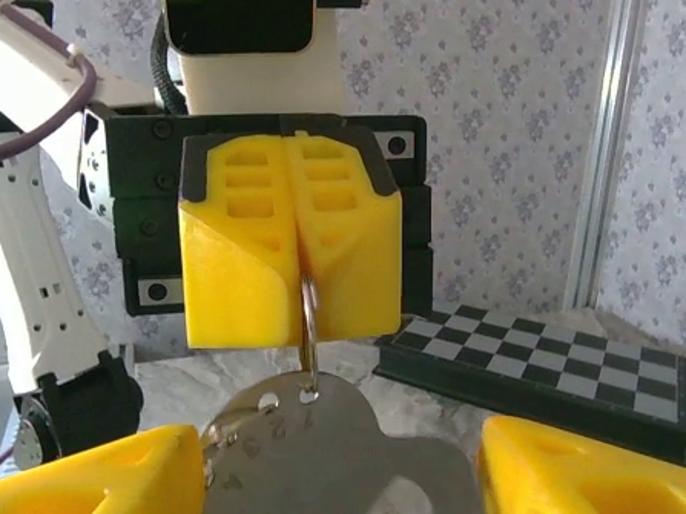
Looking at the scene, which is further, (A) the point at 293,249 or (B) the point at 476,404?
(B) the point at 476,404

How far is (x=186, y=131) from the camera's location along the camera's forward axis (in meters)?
0.176

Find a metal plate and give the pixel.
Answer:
(303, 456)

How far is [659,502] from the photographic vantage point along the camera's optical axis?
7.3 centimetres

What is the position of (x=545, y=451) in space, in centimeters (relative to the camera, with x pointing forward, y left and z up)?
(8.3, -2.7, -2.6)

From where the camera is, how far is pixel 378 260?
129 millimetres

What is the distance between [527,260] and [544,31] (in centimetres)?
35.8

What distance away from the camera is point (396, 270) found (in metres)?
0.136

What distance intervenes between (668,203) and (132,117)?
2.872 ft

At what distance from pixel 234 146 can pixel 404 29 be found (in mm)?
702

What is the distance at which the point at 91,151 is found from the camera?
12.09 inches

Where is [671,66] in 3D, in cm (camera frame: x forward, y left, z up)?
(83.6, -46.6, 27.0)

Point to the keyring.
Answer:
[306, 303]

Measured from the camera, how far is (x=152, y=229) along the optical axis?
0.184 metres

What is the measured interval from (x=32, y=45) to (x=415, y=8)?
0.547m

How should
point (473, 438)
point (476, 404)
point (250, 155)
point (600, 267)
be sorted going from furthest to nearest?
point (600, 267) → point (476, 404) → point (473, 438) → point (250, 155)

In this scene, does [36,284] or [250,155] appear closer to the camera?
[250,155]

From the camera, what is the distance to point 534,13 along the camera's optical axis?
2.766 feet

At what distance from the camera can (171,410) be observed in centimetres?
67.6
